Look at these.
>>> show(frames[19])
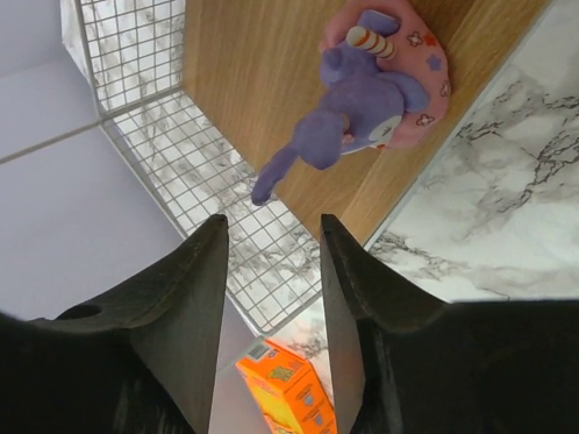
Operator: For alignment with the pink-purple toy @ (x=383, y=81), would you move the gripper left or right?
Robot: right
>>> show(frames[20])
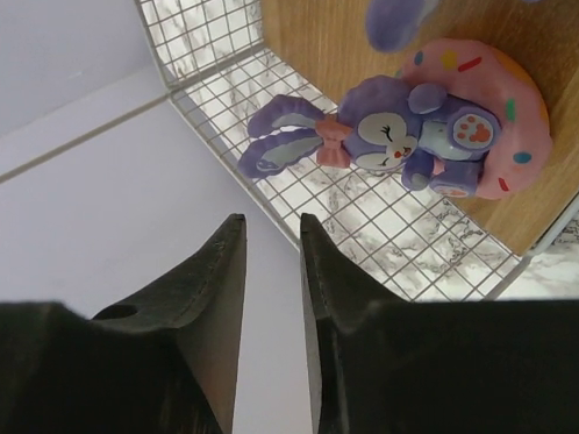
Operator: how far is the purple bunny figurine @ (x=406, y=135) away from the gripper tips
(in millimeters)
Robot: approx. 54 millimeters
